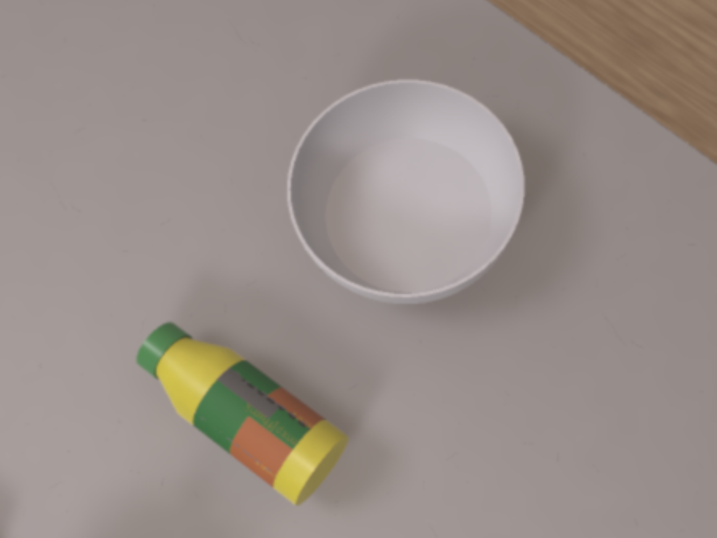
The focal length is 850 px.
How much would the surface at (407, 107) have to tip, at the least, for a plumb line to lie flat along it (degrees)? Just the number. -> 18
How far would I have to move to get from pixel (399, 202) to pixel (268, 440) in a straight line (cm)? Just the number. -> 16.5
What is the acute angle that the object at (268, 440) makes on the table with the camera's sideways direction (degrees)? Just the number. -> 38
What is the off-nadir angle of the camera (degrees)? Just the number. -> 20
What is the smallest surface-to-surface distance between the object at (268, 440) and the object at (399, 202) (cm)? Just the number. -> 6.4
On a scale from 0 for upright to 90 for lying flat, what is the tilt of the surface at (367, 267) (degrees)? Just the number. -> 90
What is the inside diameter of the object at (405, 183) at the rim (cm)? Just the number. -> 12.9
